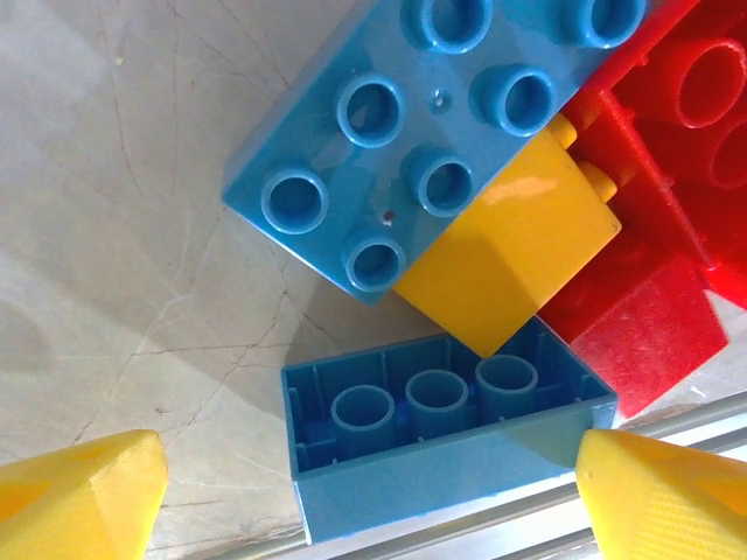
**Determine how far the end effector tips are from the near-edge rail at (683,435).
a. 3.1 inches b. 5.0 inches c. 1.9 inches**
b

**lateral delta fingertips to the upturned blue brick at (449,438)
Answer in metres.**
0.014 metres to the right

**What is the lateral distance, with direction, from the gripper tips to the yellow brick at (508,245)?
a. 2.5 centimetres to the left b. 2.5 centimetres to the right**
b

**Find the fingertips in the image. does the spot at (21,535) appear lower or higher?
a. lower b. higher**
a

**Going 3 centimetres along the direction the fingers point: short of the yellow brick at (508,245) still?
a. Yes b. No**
b

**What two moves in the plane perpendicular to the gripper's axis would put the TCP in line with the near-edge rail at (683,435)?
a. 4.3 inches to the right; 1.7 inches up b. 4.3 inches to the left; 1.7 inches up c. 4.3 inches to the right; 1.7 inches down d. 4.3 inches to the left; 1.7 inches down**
c

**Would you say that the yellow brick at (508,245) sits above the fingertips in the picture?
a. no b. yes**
b

